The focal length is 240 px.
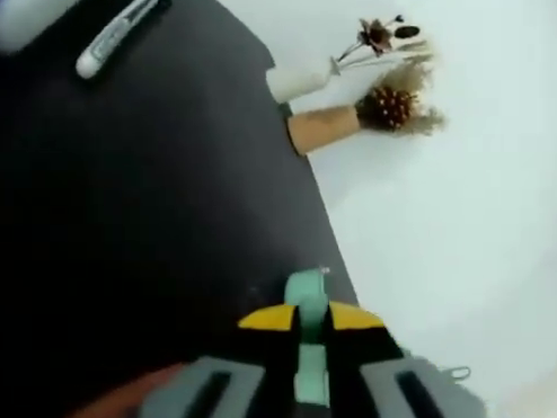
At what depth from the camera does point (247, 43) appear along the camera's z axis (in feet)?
1.076

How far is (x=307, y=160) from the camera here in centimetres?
59.1

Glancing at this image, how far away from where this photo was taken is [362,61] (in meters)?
0.357

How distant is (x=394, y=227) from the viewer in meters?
0.644

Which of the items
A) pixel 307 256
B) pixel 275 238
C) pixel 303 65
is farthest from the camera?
pixel 303 65

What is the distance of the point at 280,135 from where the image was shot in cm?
38.3

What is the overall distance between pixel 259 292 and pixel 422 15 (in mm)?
720

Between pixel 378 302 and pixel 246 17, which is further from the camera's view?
pixel 378 302

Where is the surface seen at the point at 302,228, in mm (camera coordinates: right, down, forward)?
(36, 29, 356)

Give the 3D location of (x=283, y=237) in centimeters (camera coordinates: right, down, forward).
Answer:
(0.5, 3.2, 26.7)

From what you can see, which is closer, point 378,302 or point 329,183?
point 329,183

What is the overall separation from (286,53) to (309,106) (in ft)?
0.516

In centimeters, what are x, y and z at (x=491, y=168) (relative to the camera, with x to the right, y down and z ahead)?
(63.9, -11.3, 49.7)

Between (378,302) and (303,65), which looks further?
(378,302)

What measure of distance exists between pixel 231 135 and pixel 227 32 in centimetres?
17.4

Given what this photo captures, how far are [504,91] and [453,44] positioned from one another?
225mm

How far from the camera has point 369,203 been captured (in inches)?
24.89

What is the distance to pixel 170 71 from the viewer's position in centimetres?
13.1

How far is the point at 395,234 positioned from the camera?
2.144 ft

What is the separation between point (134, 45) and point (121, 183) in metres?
0.085

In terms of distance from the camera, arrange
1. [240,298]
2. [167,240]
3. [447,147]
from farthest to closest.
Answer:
[447,147]
[240,298]
[167,240]

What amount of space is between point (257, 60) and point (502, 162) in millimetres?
753

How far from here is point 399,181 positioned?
0.588m
